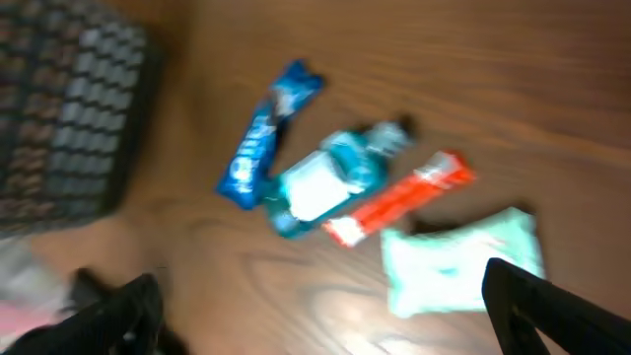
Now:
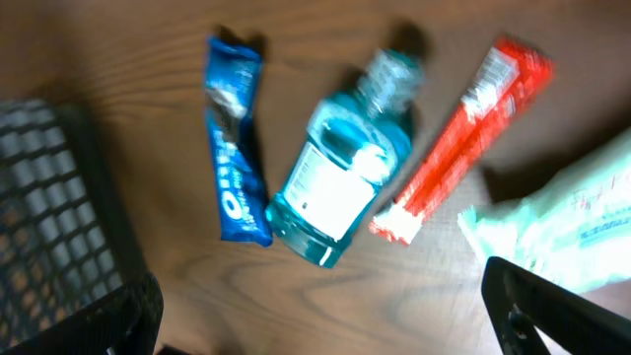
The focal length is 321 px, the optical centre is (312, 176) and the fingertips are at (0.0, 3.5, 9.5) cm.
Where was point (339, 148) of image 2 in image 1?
[337, 162]
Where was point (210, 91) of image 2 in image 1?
[275, 90]
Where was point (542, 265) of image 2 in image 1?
[417, 283]
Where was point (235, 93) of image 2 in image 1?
[289, 100]
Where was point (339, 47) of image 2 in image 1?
[365, 107]
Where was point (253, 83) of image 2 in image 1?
[305, 100]
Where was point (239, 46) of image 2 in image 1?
[309, 76]
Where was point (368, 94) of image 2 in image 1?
[369, 140]
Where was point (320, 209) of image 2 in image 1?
[304, 196]
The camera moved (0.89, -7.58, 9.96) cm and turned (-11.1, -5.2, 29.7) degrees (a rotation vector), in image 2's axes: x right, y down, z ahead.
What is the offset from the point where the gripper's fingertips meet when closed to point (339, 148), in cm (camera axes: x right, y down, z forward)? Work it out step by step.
Same point in image 1: (337, 162)
Lens distortion: small
Corrected for the turn = (337, 162) rotated by (11.1, 5.2, -29.7) degrees = (340, 82)
Disparity in y = 82 − 148 = -66 px
Pixels from centre = 82 − 176 = -94 px
Depth = (focal length × move down − pixels from centre × move ahead) / disparity = (321 × (-7.58) − (-94) × 9.96) / (-66) = (-2433.18 − (-936.24)) / (-66) = -1496.94 / (-66) = 22.7 cm
Right of the camera = (x − centre x) × depth / focal length = (339 − 312) × 22.7 / 321 = 1.9 cm
Down from the camera = (y − centre y) × depth / focal length = (148 − 176) × 22.7 / 321 = -2.0 cm
From the fingertips = (right, down, depth) − fingertips = (1.9, -2.0, 22.7) − (0.0, 3.5, 9.5) = (1.9, -5.5, 13.2) cm
Between the fingers? no
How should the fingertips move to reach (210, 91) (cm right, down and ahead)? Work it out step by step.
Same point in image 1: (275, 90)
Lens distortion: small
Corrected for the turn = (275, 90) rotated by (11.1, 5.2, -29.7) degrees = (246, 48)
Disparity in y = 48 − 91 = -43 px
Pixels from centre = 48 − 176 = -128 px
Depth = (focal length × move down − pixels from centre × move ahead) / disparity = (321 × (-7.58) − (-128) × 9.96) / (-43) = (-2433.18 − (-1274.88)) / (-43) = -1158.3 / (-43) = 26.9 cm
Right of the camera = (x − centre x) × depth / focal length = (210 − 312) × 26.9 / 321 = -8.5 cm
Down from the camera = (y − centre y) × depth / focal length = (91 − 176) × 26.9 / 321 = -7.1 cm
From the fingertips = (right, down, depth) − fingertips = (-8.5, -7.1, 26.9) − (0.0, 3.5, 9.5) = (-8.5, -10.6, 17.4) cm
Between the fingers? no
